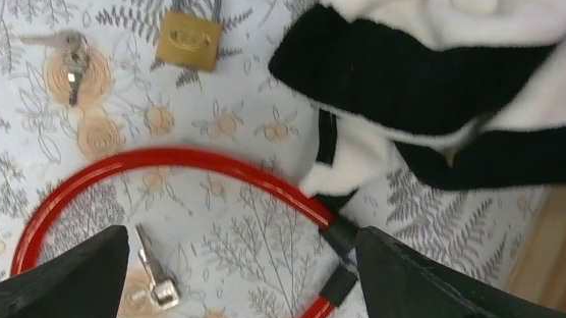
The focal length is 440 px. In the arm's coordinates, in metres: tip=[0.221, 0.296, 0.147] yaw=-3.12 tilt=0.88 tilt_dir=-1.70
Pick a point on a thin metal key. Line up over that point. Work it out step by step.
Thin metal key: at (163, 287)
Where the gripper would land: (207, 207)
Error right in the image ≈ -0.029 m
Error up in the image ≈ -0.051 m
Image right, in the arm's axes = (cos(yaw), sin(yaw)) = (cos(-3.12), sin(-3.12)) = (-1.000, -0.022)
Image up, in the arm's axes = (-sin(yaw), cos(yaw)) = (0.022, -1.000)
Move = error right × image right + error up × image up = -0.029 × (-1.000, -0.022) + (-0.051) × (0.022, -1.000) = (0.028, 0.052) m
New position = tip + move = (0.221, 0.296) + (0.028, 0.052) = (0.249, 0.348) m
Distance to move = √(0.028² + 0.052²) = 0.059 m
Lined up before moving (within 0.02 m)? 0.059 ≥ 0.02, so no
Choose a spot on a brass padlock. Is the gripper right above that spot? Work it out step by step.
Brass padlock: at (187, 46)
Where the gripper would land: (207, 207)
Error right in the image ≈ -0.013 m
Error up in the image ≈ 0.101 m
Image right, in the arm's axes = (cos(yaw), sin(yaw)) = (cos(-3.12), sin(-3.12)) = (-1.000, -0.022)
Image up, in the arm's axes = (-sin(yaw), cos(yaw)) = (0.022, -1.000)
Move = error right × image right + error up × image up = -0.013 × (-1.000, -0.022) + 0.101 × (0.022, -1.000) = (0.015, -0.101) m
New position = tip + move = (0.221, 0.296) + (0.015, -0.101) = (0.236, 0.195) m
Distance to move = √(0.015² + (-0.101)²) = 0.102 m
Lined up (within 0.02 m)? 0.102 ≥ 0.02, so no
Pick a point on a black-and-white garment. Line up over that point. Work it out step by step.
Black-and-white garment: at (463, 54)
Where the gripper would land: (207, 207)
Error right in the image ≈ 0.124 m
Error up in the image ≈ 0.081 m
Image right, in the arm's axes = (cos(yaw), sin(yaw)) = (cos(-3.12), sin(-3.12)) = (-1.000, -0.022)
Image up, in the arm's axes = (-sin(yaw), cos(yaw)) = (0.022, -1.000)
Move = error right × image right + error up × image up = 0.124 × (-1.000, -0.022) + 0.081 × (0.022, -1.000) = (-0.122, -0.084) m
New position = tip + move = (0.221, 0.296) + (-0.122, -0.084) = (0.099, 0.212) m
Distance to move = √((-0.122)² + (-0.084)²) = 0.148 m
Lined up before moving (within 0.02 m)? 0.148 ≥ 0.02, so no
